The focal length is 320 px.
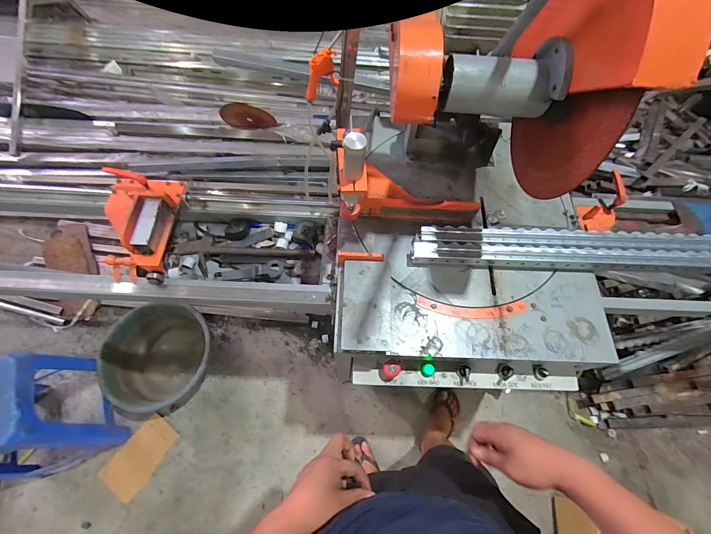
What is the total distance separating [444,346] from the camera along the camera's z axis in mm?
697

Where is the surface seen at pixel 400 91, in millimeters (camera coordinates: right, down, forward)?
(70, -272, 501)

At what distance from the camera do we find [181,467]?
119.7cm

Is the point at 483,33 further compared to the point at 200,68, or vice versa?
the point at 200,68

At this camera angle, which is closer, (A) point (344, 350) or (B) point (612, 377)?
(A) point (344, 350)

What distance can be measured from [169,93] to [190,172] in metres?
0.629

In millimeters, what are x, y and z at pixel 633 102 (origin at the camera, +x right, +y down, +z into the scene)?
(352, -208, 409)

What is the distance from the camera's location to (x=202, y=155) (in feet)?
5.471

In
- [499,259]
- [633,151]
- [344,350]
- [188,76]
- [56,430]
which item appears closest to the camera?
[344,350]

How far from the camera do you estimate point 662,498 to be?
117.9cm

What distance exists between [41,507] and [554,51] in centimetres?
195.5

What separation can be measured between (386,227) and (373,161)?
22.2cm

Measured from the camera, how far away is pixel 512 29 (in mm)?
541

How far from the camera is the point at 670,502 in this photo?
1177mm

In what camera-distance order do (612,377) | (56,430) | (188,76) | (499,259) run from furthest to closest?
(188,76) > (612,377) > (56,430) > (499,259)

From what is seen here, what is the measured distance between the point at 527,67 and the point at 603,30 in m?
0.096

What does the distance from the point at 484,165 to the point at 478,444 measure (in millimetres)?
733

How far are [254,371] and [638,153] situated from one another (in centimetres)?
207.1

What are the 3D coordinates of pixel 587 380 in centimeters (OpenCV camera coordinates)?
(94.1, 45.8, 130.7)

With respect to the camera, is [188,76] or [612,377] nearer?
[612,377]

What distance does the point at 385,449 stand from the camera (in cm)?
122.3

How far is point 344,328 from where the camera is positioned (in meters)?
0.675

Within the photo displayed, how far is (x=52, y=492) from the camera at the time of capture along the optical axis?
114.5 cm
